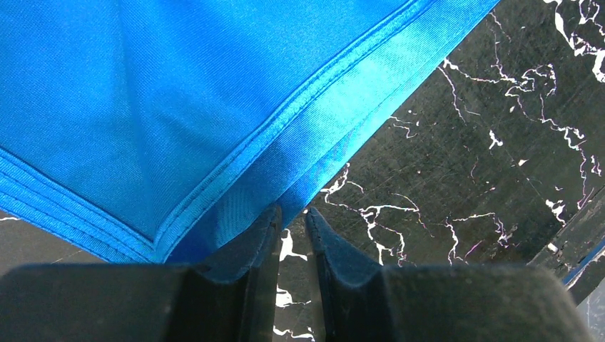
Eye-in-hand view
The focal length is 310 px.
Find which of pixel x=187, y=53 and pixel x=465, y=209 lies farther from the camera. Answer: pixel x=465, y=209
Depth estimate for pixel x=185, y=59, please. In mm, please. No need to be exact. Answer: roughly 113 mm
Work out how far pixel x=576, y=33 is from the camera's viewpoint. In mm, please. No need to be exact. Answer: roughly 173 mm
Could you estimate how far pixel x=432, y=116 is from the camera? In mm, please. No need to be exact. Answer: roughly 165 mm
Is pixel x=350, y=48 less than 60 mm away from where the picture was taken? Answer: nope
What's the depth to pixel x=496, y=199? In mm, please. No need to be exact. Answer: roughly 209 mm
